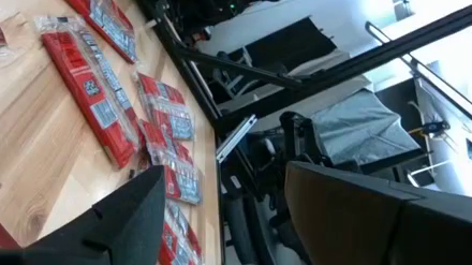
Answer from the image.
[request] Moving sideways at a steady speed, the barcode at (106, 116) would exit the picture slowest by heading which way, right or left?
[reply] right
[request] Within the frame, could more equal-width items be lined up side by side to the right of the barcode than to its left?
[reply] yes
